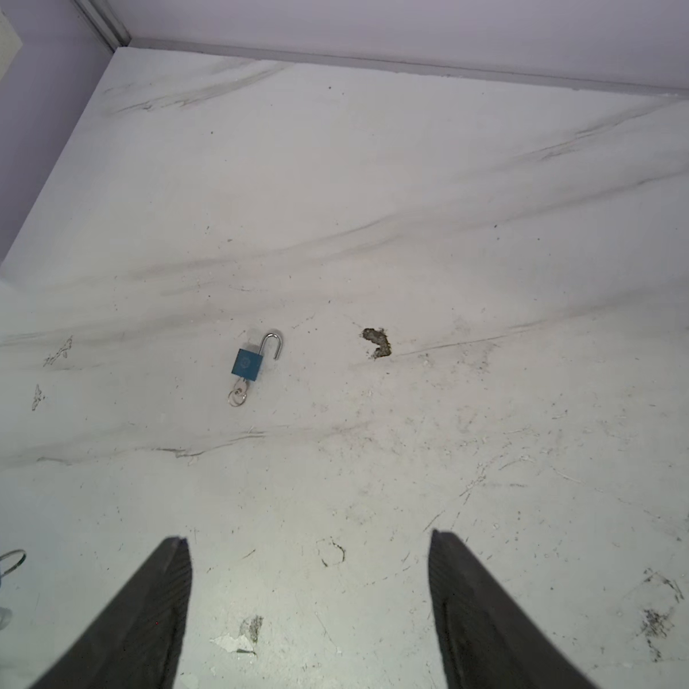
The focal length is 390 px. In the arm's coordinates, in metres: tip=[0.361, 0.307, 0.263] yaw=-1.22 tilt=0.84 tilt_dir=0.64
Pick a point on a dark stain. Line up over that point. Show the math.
Dark stain: at (375, 333)
Going straight down, the gripper lands at: (392, 497)
Error right in the picture ≈ -0.004 m
Error up in the picture ≈ 0.130 m
Picture right, in the arm's axes = (cos(yaw), sin(yaw)) = (cos(-1.22), sin(-1.22)) = (0.344, -0.939)
Picture up, in the arm's axes = (-sin(yaw), cos(yaw)) = (0.939, 0.344)
Move = error right * picture right + error up * picture up = -0.004 * (0.344, -0.939) + 0.130 * (0.939, 0.344) = (0.121, 0.048) m
Goal = tip + move = (0.361, 0.307) + (0.121, 0.048) = (0.482, 0.355) m
Length of the move = sqrt(0.121^2 + 0.048^2) = 0.130 m
Lined up before moving (within 0.02 m)? 0.130 >= 0.02, so no
